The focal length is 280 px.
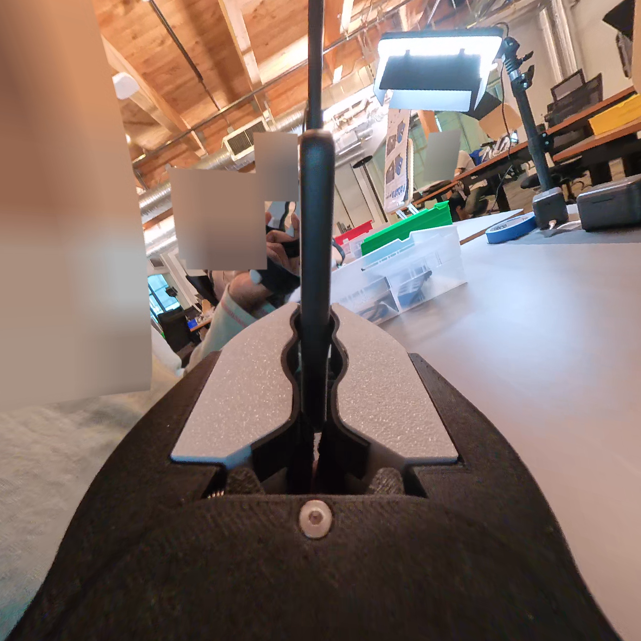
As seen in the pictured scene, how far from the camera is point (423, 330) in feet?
1.351

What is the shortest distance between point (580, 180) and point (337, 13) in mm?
3326

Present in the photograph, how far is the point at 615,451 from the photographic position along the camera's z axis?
0.530 feet

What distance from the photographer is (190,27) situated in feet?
9.731

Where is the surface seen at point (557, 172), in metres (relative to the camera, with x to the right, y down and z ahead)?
(1.696, -1.055, 2.099)

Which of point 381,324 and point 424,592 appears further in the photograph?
point 381,324

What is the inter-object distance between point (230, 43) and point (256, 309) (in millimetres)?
4553

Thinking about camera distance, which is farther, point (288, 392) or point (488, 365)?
point (488, 365)

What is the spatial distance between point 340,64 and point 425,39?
4.786m

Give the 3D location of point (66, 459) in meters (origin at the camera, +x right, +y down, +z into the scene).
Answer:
(-0.170, 0.094, 0.183)

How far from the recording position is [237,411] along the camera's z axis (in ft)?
0.241

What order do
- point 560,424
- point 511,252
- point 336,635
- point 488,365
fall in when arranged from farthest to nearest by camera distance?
1. point 511,252
2. point 488,365
3. point 560,424
4. point 336,635

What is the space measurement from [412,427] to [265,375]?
0.044 meters

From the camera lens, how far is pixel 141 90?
2.897 metres

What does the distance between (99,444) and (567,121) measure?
2711mm

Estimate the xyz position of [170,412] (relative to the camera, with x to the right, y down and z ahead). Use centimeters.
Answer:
(-3.9, 2.4, 7.2)

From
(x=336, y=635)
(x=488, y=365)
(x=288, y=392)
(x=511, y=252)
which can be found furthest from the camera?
(x=511, y=252)

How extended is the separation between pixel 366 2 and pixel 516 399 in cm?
552.7

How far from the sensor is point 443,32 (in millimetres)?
655

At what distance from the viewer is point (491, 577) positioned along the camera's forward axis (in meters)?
0.043

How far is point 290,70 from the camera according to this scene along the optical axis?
370.8 cm

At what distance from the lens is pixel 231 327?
0.368 metres

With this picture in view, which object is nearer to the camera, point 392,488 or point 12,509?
point 392,488
